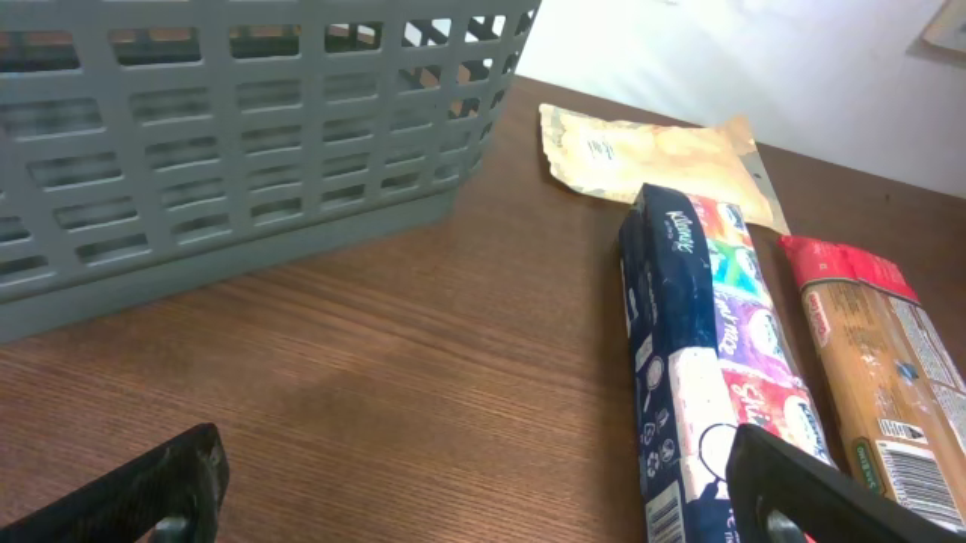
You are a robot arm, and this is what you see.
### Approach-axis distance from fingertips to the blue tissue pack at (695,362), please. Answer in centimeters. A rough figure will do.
12 cm

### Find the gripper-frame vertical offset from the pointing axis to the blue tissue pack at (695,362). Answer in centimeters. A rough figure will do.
down 7 cm

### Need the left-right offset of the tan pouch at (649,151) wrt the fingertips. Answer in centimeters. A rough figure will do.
right 16 cm

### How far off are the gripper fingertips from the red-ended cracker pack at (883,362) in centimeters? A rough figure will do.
32 cm

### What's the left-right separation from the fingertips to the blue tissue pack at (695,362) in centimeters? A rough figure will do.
right 10 cm

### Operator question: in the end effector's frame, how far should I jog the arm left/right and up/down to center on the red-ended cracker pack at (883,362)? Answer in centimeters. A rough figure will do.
right 25 cm; down 11 cm

